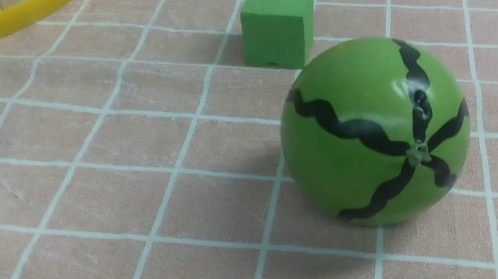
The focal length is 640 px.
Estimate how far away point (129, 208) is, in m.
0.293
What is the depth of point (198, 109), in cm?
34.3
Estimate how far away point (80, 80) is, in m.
0.363
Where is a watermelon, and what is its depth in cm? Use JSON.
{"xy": [374, 117], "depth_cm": 23.1}
